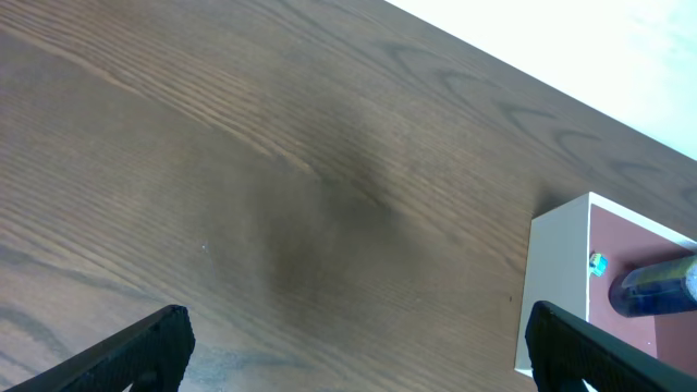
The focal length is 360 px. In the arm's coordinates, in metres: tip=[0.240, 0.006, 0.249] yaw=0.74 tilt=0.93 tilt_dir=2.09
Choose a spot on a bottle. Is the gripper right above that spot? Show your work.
Bottle: pixel (655, 290)
Going straight down, the gripper lands at: (270, 351)
Offset right in the picture ~ 0.386 m
Offset up in the picture ~ 0.061 m
Picture right, in the arm's axes = (cos(yaw), sin(yaw)) = (cos(0.74), sin(0.74)) = (0.738, 0.674)
Picture up, in the arm's axes = (-sin(yaw), cos(yaw)) = (-0.674, 0.738)
Move = offset right * picture right + offset up * picture up = 0.386 * (0.738, 0.674) + 0.061 * (-0.674, 0.738) = (0.244, 0.305) m
New position = tip + move = (0.240, 0.006) + (0.244, 0.305) = (0.484, 0.311) m
Distance to move = sqrt(0.244**2 + 0.305**2) = 0.391 m
Lined up (within 0.02 m)? 0.391 >= 0.02, so no
